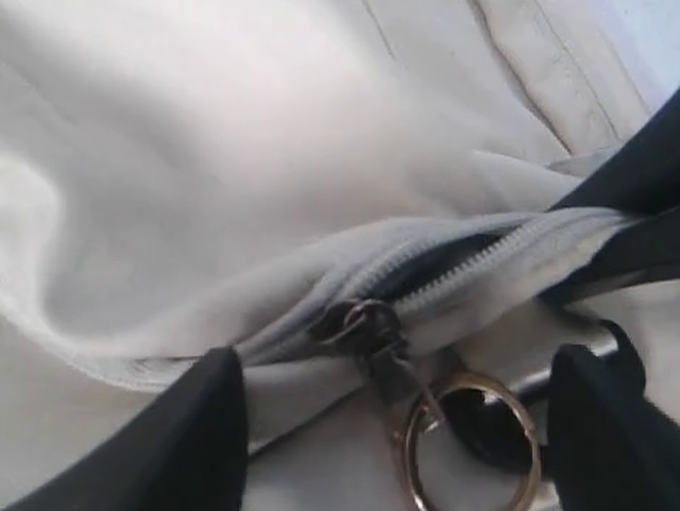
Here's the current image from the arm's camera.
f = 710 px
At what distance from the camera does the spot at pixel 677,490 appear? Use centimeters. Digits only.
7.9
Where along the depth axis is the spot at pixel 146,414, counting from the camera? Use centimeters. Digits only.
9.6
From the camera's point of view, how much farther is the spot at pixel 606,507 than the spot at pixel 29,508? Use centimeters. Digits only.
2.4
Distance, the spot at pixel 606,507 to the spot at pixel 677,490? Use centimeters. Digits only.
2.5
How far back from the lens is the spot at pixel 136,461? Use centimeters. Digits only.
8.7
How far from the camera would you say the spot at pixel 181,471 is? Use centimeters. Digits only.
9.8
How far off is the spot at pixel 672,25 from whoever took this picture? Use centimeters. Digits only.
45.1
